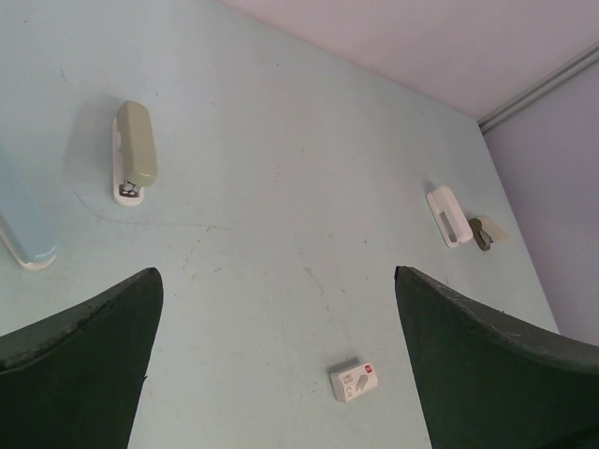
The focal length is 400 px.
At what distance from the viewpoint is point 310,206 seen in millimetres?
552

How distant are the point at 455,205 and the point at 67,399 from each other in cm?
70.2

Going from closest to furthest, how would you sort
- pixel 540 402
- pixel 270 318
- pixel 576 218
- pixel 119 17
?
pixel 540 402
pixel 270 318
pixel 119 17
pixel 576 218

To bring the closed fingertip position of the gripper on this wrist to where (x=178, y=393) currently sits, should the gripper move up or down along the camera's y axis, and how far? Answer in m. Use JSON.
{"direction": "down", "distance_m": 0.135}

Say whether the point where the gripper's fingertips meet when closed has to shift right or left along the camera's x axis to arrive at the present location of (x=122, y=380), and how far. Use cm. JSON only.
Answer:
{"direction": "left", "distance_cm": 4.0}

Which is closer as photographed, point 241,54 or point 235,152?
point 235,152

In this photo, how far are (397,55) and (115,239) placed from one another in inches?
25.46

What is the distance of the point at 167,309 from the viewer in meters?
0.382

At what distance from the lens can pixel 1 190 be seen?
297 millimetres

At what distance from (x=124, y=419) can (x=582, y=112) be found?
104.3 centimetres

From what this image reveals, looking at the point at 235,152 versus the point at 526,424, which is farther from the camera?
the point at 235,152

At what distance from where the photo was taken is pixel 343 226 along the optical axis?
1.889 ft

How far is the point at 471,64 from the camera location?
0.844 m

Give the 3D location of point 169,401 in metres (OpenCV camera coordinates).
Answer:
(-0.116, 0.158, 0.351)

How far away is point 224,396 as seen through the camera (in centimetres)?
38.1

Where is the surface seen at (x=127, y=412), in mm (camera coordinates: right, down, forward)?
(-49, 54, 112)

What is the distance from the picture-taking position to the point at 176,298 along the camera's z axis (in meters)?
0.392

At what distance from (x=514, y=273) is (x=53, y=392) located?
0.871 m

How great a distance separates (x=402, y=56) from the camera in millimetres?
794

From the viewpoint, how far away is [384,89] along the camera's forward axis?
0.805 meters

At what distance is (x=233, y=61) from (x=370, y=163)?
0.270m

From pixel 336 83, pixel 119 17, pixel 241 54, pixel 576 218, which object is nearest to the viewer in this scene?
pixel 119 17

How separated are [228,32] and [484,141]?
2.365ft

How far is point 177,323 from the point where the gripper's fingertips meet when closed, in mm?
270

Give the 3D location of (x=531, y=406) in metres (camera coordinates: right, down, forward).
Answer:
(0.039, 0.031, 0.070)

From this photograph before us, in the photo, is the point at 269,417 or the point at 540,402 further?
the point at 269,417

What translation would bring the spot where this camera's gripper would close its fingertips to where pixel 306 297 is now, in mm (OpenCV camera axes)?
(16, 70, 337)
